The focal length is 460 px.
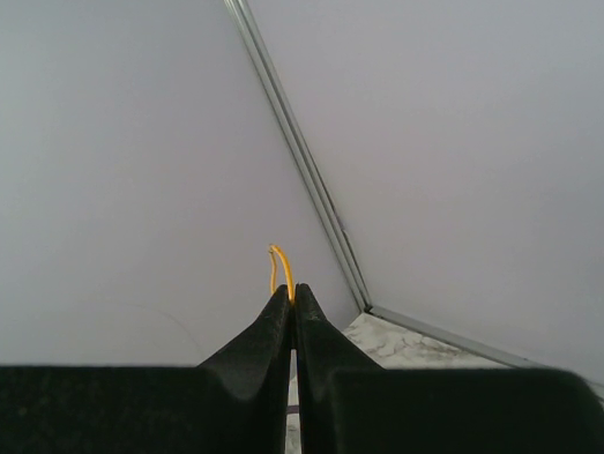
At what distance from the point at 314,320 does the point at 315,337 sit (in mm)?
12

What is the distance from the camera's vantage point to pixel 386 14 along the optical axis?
24.90 inches

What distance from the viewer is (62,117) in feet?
2.304

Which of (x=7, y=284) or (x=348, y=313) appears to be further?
(x=348, y=313)

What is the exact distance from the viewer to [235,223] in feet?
2.967

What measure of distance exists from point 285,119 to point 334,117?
0.131 metres

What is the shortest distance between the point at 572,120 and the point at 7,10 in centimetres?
76.5

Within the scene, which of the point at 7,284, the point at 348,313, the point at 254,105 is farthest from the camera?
the point at 348,313

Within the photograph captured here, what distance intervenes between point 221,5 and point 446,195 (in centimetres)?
53.3

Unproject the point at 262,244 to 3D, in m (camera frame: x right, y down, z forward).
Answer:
(-0.082, 0.037, 0.950)

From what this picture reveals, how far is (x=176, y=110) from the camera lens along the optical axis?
0.808m

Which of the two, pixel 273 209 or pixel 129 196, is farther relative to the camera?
pixel 273 209

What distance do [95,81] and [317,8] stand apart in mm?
371

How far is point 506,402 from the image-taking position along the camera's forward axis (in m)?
0.032

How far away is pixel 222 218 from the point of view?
2.911ft

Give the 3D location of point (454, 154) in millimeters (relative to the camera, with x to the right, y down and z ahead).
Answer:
(228, -108, 681)

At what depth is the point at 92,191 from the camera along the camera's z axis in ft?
2.426

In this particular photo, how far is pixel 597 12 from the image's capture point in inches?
17.75

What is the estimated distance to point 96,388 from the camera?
3.2cm

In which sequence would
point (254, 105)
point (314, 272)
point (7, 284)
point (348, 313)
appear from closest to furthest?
point (7, 284), point (254, 105), point (314, 272), point (348, 313)

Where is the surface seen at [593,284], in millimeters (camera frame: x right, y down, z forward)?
(407, 81, 627)

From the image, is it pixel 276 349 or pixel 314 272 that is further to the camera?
pixel 314 272

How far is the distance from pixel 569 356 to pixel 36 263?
0.867 meters
